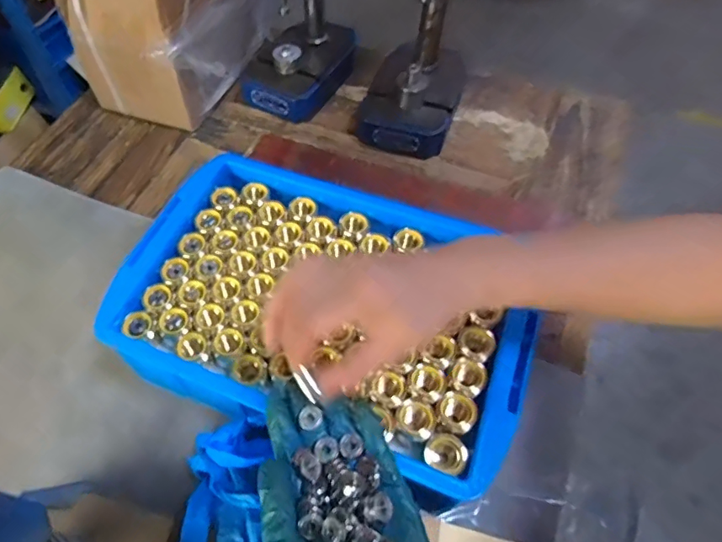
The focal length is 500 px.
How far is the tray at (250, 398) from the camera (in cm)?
45.9
